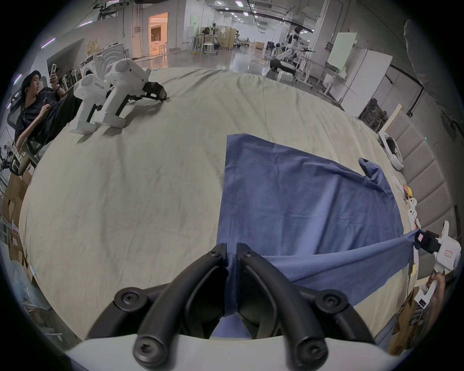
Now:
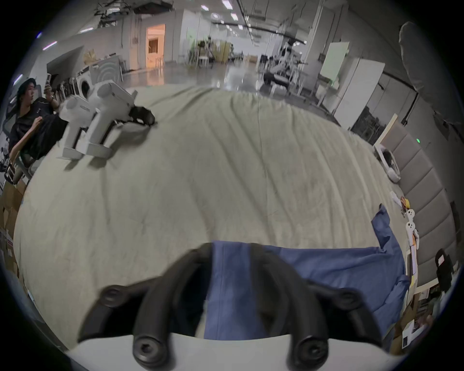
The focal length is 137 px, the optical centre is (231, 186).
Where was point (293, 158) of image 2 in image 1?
[296, 129]
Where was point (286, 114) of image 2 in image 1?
[290, 94]
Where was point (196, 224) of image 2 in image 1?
[207, 172]
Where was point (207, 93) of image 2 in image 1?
[215, 74]
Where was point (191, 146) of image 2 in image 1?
[202, 114]
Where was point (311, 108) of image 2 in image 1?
[317, 95]
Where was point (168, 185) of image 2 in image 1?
[182, 143]
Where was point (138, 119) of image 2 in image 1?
[151, 94]
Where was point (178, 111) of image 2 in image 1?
[188, 88]
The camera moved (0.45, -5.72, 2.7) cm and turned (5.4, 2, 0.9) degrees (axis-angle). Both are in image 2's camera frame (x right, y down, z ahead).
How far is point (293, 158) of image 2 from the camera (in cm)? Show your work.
Same point in image 1: (296, 129)
Lens distortion: too large to triangulate
Depth by eye ≈ 32.6 cm
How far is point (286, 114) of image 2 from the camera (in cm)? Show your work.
Same point in image 1: (290, 94)
Lens distortion: too large to triangulate
Depth by eye ≈ 51.5 cm
